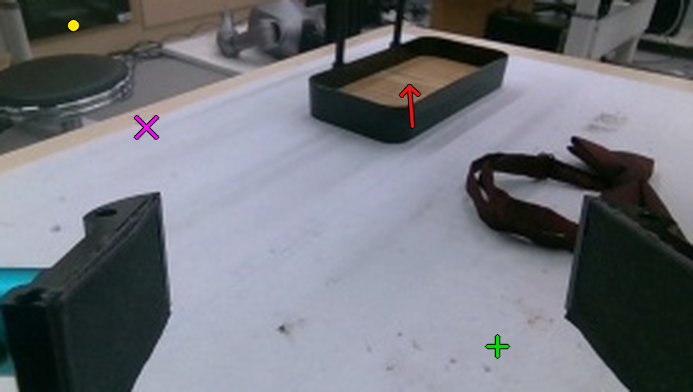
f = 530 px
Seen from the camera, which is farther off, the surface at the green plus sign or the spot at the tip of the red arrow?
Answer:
the spot at the tip of the red arrow
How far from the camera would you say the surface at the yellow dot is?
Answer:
2440 mm
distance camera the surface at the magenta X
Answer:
412 mm
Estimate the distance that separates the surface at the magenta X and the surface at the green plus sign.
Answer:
311 mm
